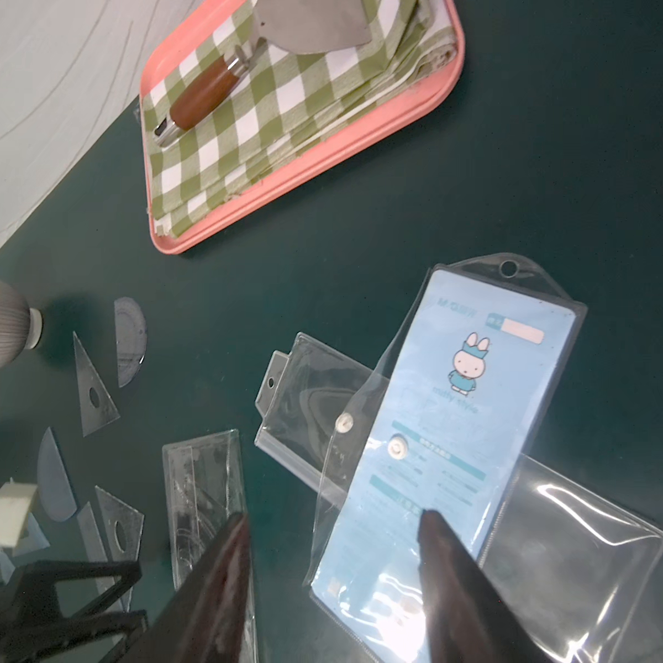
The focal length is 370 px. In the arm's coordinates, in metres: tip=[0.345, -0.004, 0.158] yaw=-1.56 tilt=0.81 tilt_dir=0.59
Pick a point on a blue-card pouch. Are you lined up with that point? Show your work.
Blue-card pouch: at (445, 436)
Going straight down, the gripper lands at: (451, 460)
Error right in the image ≈ -0.003 m
Error up in the image ≈ 0.012 m
Image right, in the arm's axes = (cos(yaw), sin(yaw)) = (cos(-1.56), sin(-1.56)) = (0.011, -1.000)
Image up, in the arm's axes = (-sin(yaw), cos(yaw)) = (1.000, 0.011)
Move = error right × image right + error up × image up = -0.003 × (0.011, -1.000) + 0.012 × (1.000, 0.011) = (0.012, 0.003) m
New position = tip + move = (0.345, -0.004) + (0.012, 0.003) = (0.357, -0.001) m
Length of the move = √(0.012² + 0.003²) = 0.012 m
Lined up (within 0.02 m)? 0.012 < 0.02, so yes
